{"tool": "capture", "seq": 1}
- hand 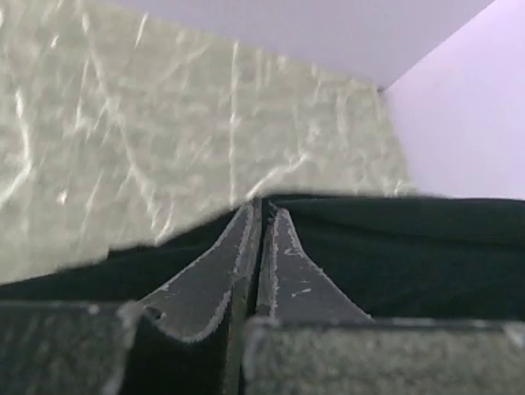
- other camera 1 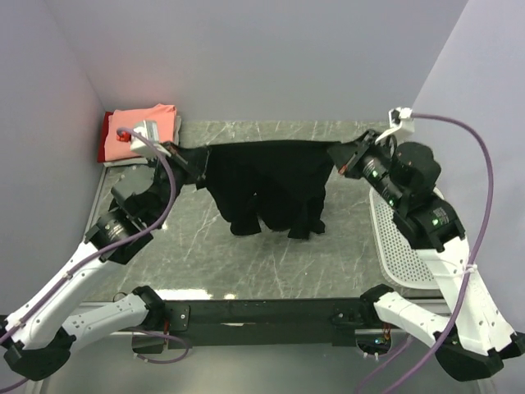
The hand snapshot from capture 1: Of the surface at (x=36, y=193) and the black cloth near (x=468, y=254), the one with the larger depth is the surface at (x=36, y=193).
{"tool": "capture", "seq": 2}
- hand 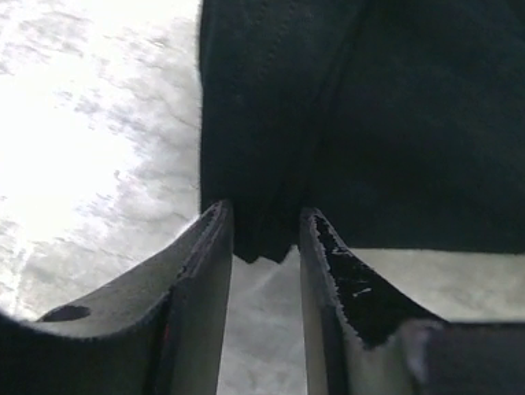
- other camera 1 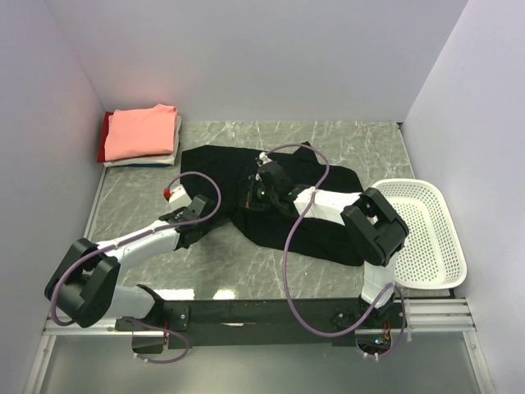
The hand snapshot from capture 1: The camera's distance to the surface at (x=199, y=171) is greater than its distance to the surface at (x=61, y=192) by 11.6 centimeters.
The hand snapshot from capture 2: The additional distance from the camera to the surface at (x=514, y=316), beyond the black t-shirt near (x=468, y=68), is 3.7 centimeters.
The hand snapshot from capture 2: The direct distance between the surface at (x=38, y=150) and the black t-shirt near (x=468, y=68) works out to 13.2 centimeters.
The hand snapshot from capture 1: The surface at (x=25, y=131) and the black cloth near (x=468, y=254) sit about 44.2 centimeters from each other.
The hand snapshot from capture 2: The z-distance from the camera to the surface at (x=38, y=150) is 16.0 centimeters.
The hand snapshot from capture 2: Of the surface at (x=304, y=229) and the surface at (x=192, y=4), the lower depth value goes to the surface at (x=304, y=229).
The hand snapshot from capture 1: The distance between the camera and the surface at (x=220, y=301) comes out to 8.4 centimeters.
